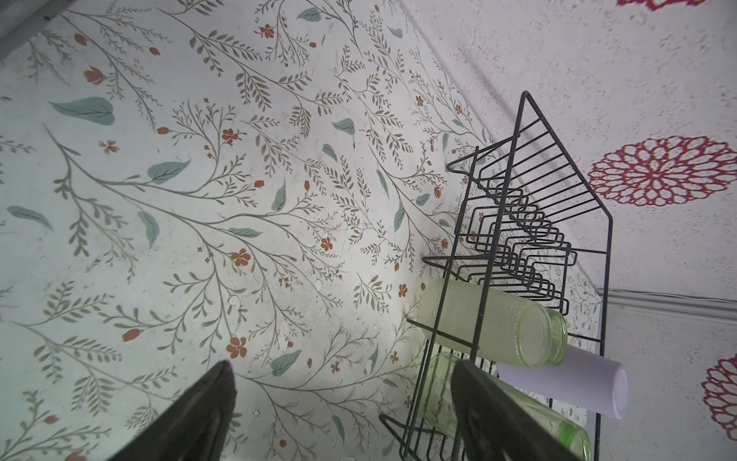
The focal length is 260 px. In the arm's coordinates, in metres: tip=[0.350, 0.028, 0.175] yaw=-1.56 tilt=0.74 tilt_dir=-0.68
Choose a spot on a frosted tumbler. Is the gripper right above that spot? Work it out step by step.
Frosted tumbler: at (515, 341)
Going straight down, the gripper lands at: (250, 300)
Offset right in the picture ~ 0.205 m
Offset up in the picture ~ -0.033 m
Picture right, in the arm's axes = (cos(yaw), sin(yaw)) = (cos(-1.56), sin(-1.56)) = (0.011, -1.000)
Picture up, in the arm's axes = (-sin(yaw), cos(yaw)) = (1.000, 0.011)
Move = offset right * picture right + offset up * picture up = 0.205 * (0.011, -1.000) + (-0.033) * (1.000, 0.011) = (-0.031, -0.205) m
New position = tip + move = (0.350, 0.028) + (-0.031, -0.205) = (0.319, -0.177) m
Distance to move = sqrt((-0.031)**2 + (-0.205)**2) = 0.207 m
Lined up (within 0.02 m)? 0.207 >= 0.02, so no
